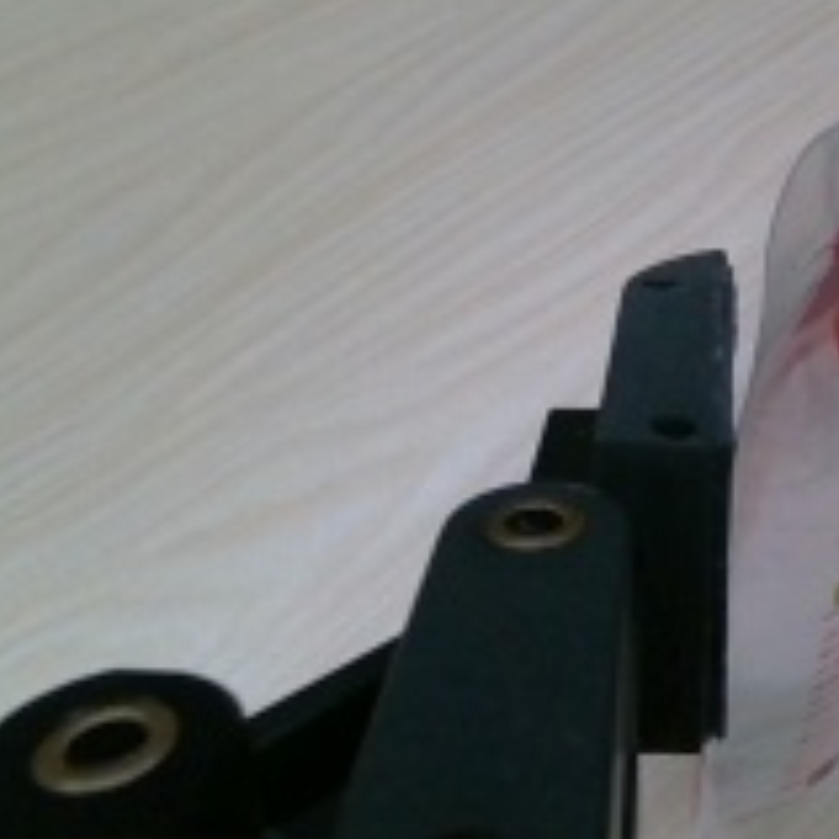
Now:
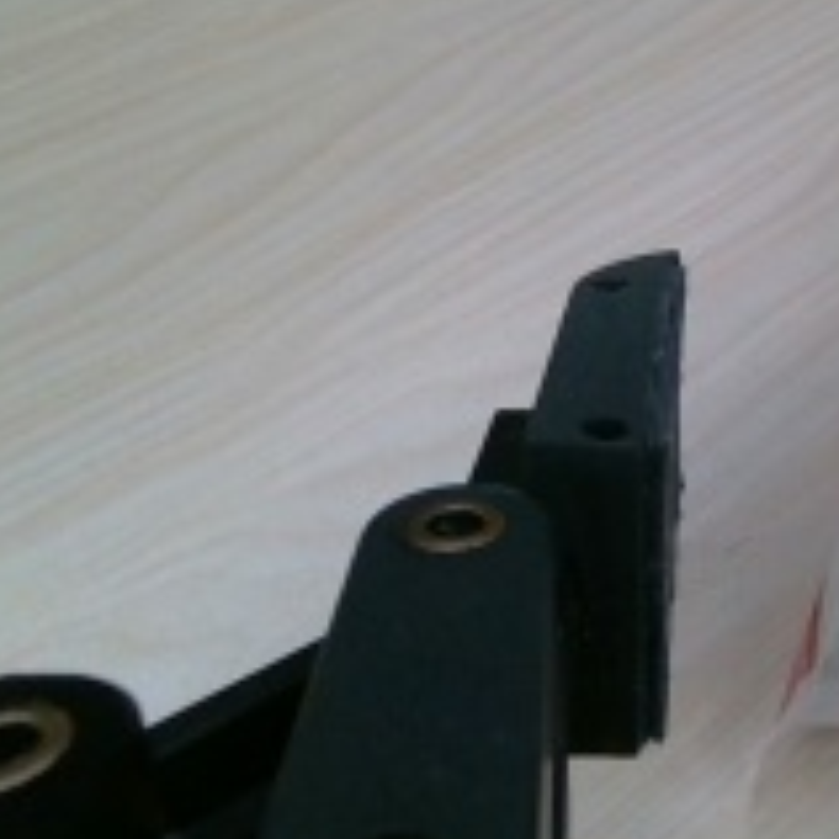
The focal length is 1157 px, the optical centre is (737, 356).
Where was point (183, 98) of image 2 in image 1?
[56, 159]
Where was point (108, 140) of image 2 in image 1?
out of view
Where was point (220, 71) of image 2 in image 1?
[94, 129]
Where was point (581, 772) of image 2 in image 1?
hidden
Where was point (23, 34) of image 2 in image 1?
out of view
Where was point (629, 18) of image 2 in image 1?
[515, 42]
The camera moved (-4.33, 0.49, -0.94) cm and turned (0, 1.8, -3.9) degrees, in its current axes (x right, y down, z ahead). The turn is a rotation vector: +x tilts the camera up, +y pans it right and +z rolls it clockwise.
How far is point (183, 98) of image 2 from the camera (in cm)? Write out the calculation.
Match in image 1: (56, 159)
Lens distortion: small
Without the rotation = (56, 159) rotated by (0, -1.8, 3.9) degrees = (22, 107)
Parallax in x = 22 - 183 = -161 px
Pixels from centre = 22 - 737 = -715 px
Depth = (focal length · move right - pixels from centre · move ahead) / parallax = (1157 · (-4.33) - (-715) · (-0.94)) / (-161) = (-5009.81 - 672.1) / (-161) = -5681.91 / (-161) = 35.3 cm
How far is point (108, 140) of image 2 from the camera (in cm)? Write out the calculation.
Match in image 1: out of view, so can't triangulate
Depth ≈ 33.5 cm
